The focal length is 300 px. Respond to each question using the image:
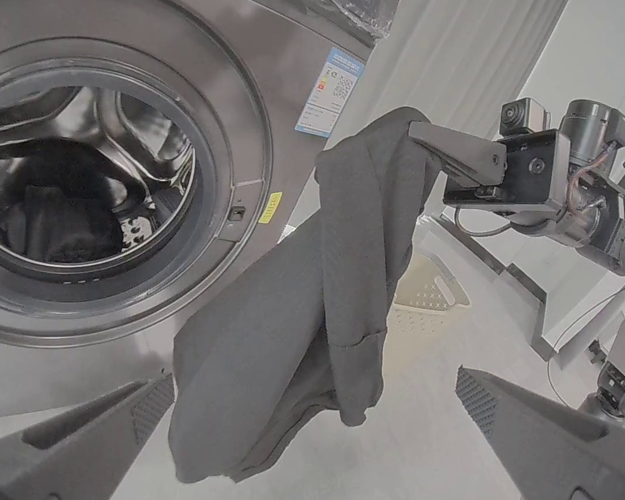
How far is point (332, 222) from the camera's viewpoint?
0.168m

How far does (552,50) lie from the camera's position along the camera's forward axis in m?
1.574

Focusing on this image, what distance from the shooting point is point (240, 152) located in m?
0.339

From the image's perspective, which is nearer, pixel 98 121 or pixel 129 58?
pixel 129 58

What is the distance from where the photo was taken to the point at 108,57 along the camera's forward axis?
0.187 m

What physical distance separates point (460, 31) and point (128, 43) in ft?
4.341

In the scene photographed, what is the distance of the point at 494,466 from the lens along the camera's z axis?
0.758 meters

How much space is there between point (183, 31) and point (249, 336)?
25.4 centimetres

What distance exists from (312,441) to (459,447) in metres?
0.494

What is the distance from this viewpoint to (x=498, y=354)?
1.275 m

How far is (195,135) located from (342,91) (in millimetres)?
192

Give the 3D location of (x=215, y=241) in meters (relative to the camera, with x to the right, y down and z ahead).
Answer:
(-0.138, -0.012, 0.416)

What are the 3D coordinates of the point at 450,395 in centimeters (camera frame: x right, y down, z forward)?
(47.4, 51.0, 94.6)

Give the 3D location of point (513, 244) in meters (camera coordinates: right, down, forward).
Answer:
(1.549, -0.019, 2.076)

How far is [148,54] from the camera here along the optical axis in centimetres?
20.4

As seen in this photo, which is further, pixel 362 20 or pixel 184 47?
pixel 362 20

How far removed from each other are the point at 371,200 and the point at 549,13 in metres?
2.470

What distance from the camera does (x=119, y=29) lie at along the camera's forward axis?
175mm

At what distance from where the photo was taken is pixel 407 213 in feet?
0.597

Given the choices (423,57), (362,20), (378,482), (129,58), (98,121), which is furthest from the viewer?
(423,57)

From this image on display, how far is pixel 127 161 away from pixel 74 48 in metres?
0.405

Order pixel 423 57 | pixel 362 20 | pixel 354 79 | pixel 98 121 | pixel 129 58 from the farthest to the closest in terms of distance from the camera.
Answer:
pixel 423 57
pixel 98 121
pixel 354 79
pixel 362 20
pixel 129 58

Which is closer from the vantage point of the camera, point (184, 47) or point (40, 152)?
point (184, 47)
